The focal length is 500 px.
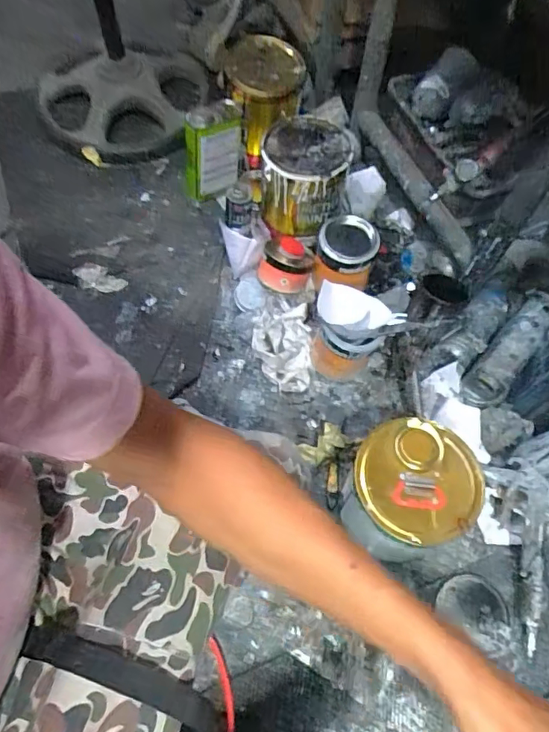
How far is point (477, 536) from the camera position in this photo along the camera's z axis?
81.9cm

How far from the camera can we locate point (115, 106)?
1222 mm

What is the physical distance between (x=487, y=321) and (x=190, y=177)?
0.666 m

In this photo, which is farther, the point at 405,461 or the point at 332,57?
the point at 332,57

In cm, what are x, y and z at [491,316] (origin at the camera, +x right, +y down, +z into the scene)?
(39.4, -9.0, 90.6)

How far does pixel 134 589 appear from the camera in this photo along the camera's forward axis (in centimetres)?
44.8

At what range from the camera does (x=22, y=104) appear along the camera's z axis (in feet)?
3.770

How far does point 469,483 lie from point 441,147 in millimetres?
645

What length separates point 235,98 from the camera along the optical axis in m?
1.019

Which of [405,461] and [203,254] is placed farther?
[203,254]

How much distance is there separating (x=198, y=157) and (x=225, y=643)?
2.852 ft

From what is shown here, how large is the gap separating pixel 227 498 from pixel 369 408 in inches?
23.36

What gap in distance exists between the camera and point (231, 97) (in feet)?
3.356

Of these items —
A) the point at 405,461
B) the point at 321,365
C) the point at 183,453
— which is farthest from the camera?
the point at 321,365

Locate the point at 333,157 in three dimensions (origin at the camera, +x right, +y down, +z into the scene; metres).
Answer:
(0.107, -0.376, 0.902)

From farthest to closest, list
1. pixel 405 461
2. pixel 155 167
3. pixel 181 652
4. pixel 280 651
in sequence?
pixel 155 167
pixel 280 651
pixel 405 461
pixel 181 652

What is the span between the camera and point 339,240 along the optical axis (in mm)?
958

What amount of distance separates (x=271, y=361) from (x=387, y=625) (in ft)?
2.029

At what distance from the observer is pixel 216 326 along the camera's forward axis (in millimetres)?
963

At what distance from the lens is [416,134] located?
0.971 meters

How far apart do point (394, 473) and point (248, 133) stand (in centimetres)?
79.1

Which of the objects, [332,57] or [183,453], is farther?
[332,57]

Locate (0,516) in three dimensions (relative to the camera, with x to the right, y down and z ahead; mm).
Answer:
(-175, 96, 320)
